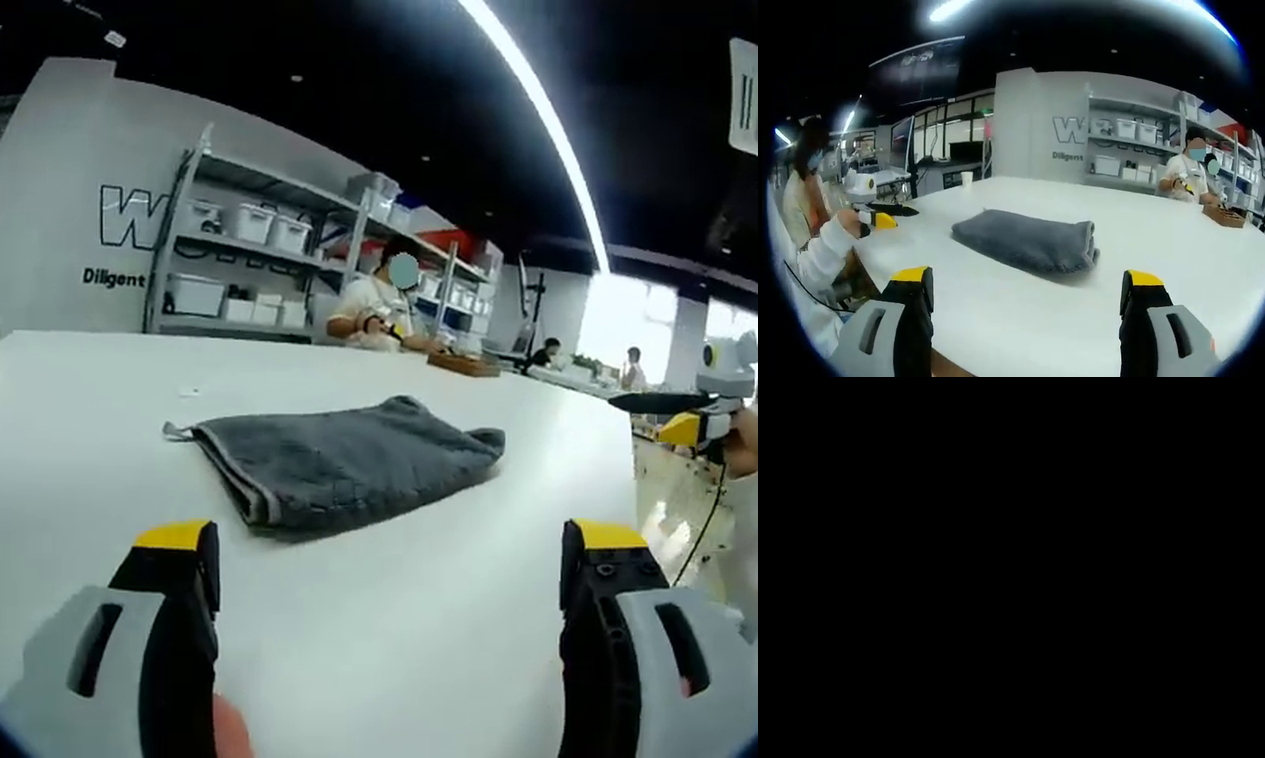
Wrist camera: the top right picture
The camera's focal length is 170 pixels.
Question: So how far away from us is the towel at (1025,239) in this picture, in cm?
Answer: 35.0

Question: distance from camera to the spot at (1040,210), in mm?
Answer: 628

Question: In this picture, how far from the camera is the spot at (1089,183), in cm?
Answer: 252.6

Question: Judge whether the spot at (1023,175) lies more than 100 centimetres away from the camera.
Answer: Yes.

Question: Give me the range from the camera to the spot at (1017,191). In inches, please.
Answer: 34.6

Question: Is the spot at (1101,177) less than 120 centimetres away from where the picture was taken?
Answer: No.

